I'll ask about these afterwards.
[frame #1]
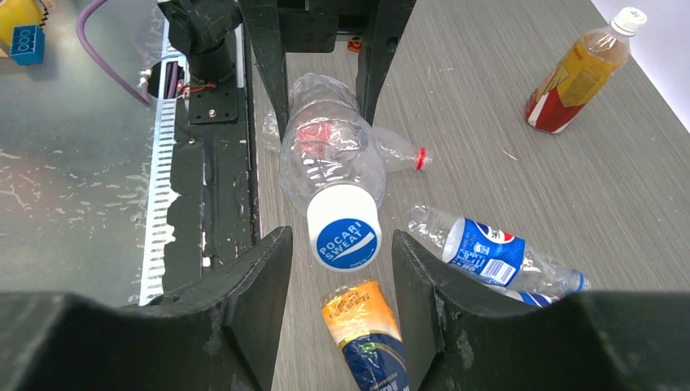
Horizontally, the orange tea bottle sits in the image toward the right.
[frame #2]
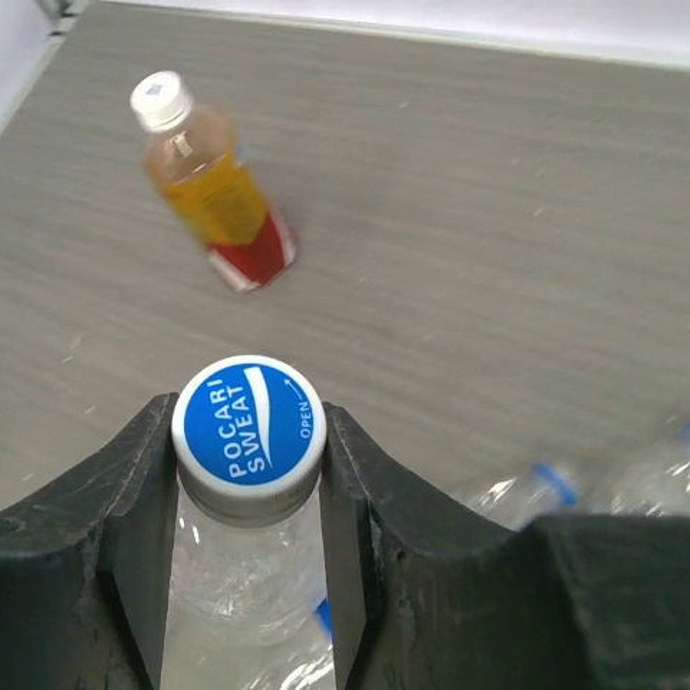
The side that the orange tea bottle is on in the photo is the left.
